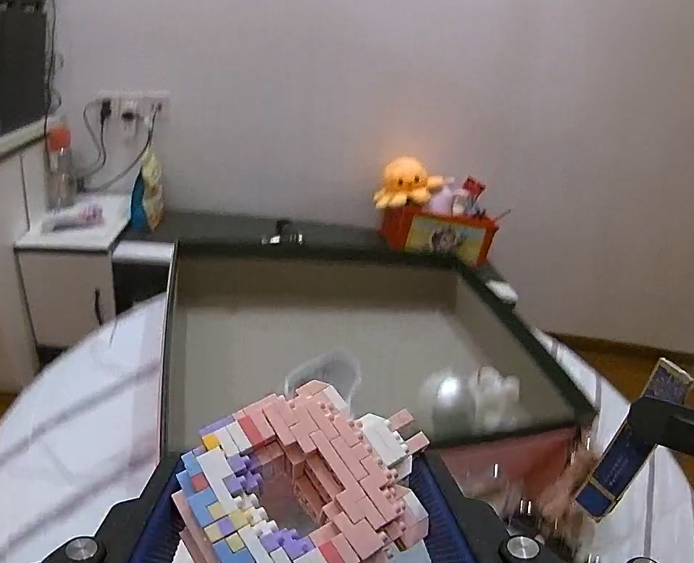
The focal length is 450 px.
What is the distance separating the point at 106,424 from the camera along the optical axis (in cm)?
24.2

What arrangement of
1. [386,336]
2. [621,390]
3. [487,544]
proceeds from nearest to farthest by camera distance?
[487,544], [386,336], [621,390]

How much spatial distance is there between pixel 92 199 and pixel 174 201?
0.28 m

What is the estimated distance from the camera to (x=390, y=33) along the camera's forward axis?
4.051 ft

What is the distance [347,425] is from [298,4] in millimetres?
1374

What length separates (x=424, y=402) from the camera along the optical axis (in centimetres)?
27.6

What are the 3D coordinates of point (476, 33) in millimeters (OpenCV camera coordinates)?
(434, -816, 1256)

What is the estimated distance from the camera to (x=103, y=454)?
0.22 metres

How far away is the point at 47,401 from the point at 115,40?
4.258ft

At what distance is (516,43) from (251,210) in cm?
107.8

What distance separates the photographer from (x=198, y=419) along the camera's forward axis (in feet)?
0.86

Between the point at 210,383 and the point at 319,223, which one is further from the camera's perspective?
the point at 319,223

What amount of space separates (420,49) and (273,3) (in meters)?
0.47

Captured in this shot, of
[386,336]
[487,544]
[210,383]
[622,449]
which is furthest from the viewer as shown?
[386,336]

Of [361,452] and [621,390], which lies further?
[621,390]

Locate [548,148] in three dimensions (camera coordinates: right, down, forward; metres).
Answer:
(0.742, -0.503, 1.477)

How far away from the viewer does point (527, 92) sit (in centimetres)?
137.0

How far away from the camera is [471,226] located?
134.1 centimetres

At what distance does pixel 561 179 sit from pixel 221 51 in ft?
4.13

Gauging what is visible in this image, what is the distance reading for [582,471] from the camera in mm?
228

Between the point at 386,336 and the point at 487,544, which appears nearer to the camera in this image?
the point at 487,544

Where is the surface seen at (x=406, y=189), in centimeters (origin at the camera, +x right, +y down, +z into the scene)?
(17.9, -27.3, 130.2)

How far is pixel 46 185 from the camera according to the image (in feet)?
3.70
